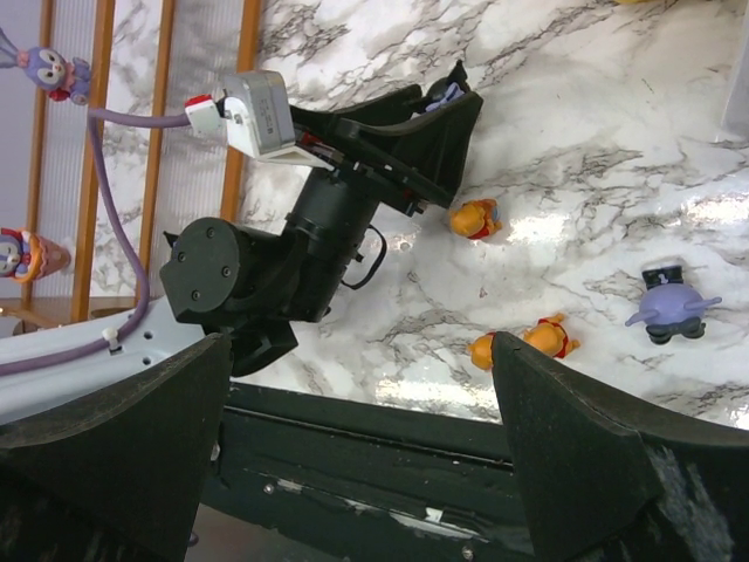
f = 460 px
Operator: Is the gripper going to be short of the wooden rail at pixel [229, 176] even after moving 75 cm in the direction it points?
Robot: no
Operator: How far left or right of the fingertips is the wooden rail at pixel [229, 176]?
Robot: Approximately 6.4 in left.
